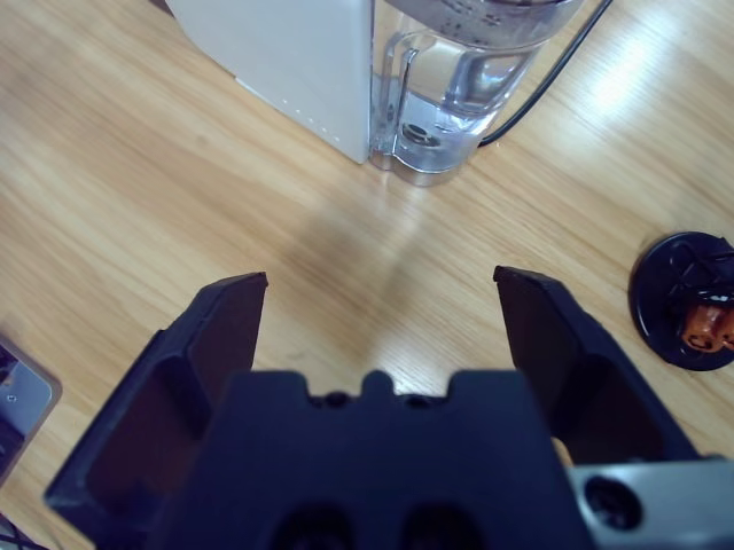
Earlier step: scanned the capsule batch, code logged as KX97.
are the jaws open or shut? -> The jaws are open, with a wide gap between them.
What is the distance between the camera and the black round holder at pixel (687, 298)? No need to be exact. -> Its depth is about 256 mm.
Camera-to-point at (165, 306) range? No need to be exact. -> Around 257 mm.
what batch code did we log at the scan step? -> The logged batch code was KX97.
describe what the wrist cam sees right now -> Dark gripper fingers reach in from the bottom over a light wood-grain surface. A white appliance with a clear tank and a black cable sits at the top, and a round black holder with a couple of orange-brown items is at the right edge. Part of a flat grey-edged device shows at the left edge.
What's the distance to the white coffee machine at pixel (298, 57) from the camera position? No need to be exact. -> It's 188 mm away.
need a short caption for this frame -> Robot gripper above a wooden tabletop, facing a white appliance with a clear tank.
